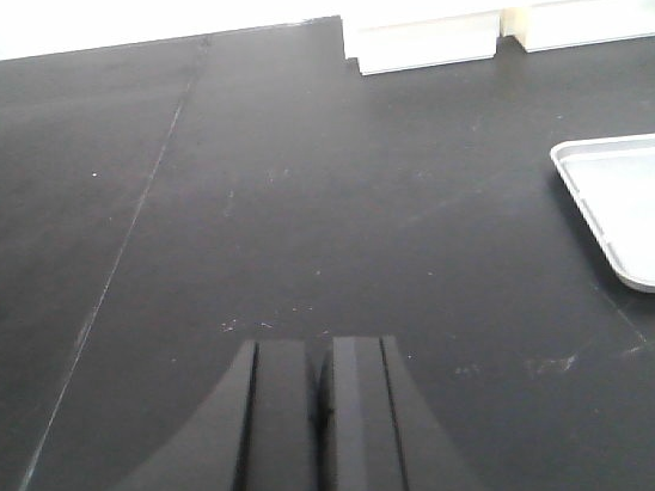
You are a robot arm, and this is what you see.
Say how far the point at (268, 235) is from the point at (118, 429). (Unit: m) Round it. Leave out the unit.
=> 0.15
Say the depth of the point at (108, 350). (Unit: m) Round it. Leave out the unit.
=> 0.33
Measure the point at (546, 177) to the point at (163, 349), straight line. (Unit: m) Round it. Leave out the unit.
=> 0.27
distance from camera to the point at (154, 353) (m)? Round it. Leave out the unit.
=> 0.32
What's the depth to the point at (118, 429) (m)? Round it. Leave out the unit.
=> 0.28
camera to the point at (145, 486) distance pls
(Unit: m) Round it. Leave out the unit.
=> 0.07
